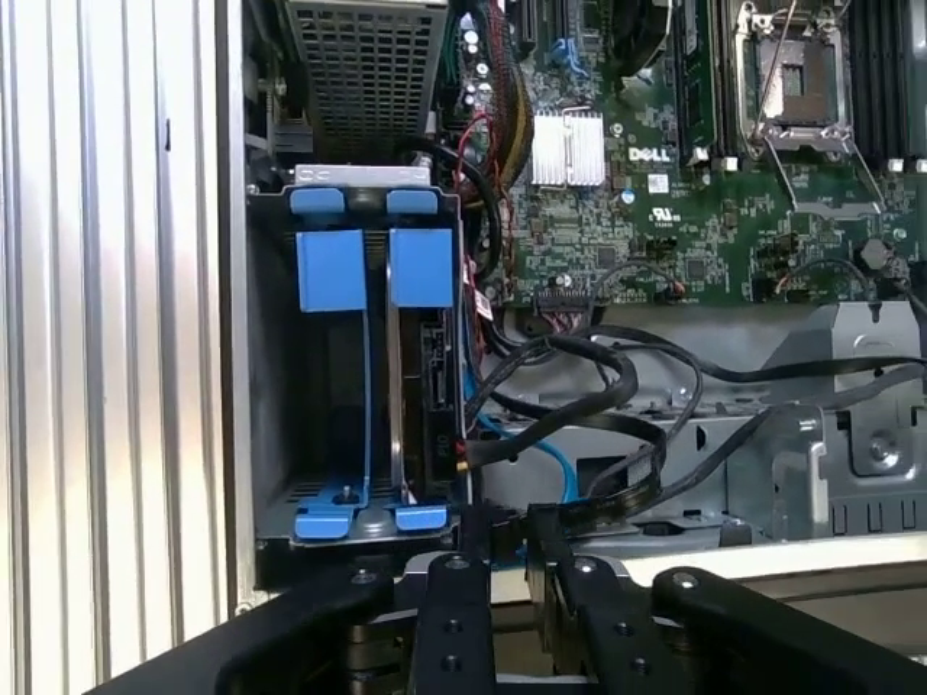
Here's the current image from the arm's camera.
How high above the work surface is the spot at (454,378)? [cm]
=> 14.6 cm
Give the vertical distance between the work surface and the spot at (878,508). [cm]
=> 9.4 cm
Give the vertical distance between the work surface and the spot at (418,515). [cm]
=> 15.7 cm
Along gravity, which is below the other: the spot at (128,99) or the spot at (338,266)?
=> the spot at (128,99)
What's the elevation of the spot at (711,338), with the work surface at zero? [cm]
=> 0.0 cm
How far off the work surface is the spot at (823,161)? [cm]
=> 1.6 cm
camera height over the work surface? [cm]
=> 34.2 cm
